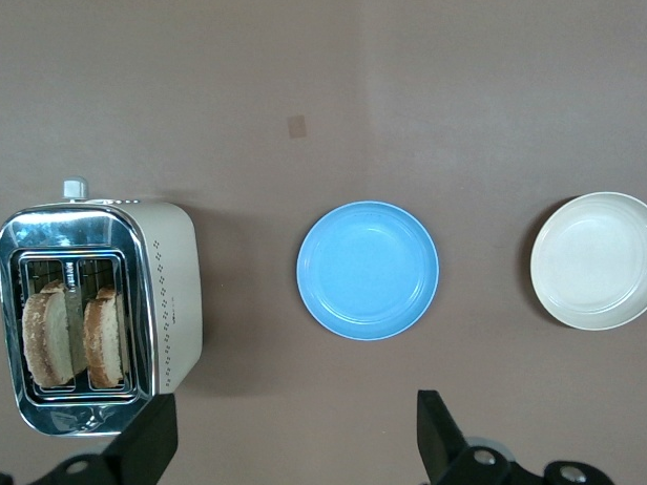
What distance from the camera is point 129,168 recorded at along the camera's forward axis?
0.576 metres

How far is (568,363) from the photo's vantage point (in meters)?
0.606

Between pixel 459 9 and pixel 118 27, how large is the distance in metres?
0.466

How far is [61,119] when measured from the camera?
0.567 metres

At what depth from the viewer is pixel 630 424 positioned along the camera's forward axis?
0.617 meters

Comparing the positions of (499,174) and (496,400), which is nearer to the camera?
(499,174)

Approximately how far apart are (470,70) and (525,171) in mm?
162

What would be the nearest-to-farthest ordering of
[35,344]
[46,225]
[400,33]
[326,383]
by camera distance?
[35,344] < [46,225] < [400,33] < [326,383]

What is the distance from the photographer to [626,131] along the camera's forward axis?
569 mm

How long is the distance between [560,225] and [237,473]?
61.2 cm

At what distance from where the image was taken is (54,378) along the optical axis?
390 mm

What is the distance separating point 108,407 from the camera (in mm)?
428

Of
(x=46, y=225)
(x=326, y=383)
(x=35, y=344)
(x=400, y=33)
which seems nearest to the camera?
(x=35, y=344)

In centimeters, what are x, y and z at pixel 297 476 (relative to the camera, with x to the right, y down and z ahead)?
(-4.0, 36.6, 62.9)

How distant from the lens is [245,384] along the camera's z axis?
0.612 meters

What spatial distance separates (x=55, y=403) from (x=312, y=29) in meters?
0.549

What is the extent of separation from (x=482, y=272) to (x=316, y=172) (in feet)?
0.922

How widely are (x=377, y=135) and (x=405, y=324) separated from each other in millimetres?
270

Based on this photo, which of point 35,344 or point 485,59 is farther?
point 485,59

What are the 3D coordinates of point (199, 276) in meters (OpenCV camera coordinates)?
(-0.174, 0.048, 0.567)

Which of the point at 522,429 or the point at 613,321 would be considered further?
the point at 522,429

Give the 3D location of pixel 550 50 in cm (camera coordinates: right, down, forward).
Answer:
(31.3, -26.4, 55.7)

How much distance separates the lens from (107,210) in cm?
40.4
